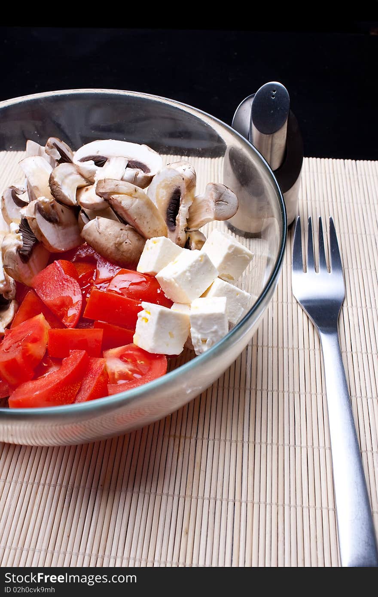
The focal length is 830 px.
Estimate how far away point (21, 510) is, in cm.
40.9
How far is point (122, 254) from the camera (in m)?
0.45
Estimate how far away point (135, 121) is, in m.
0.52
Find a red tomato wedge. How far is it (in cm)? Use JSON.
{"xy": [53, 385], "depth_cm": 40.1}
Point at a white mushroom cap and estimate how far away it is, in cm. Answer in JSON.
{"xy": [128, 150], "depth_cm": 48.6}
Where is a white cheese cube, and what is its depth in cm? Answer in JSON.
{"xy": [187, 276], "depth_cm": 42.5}
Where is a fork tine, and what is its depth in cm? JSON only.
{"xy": [334, 249], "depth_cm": 50.2}
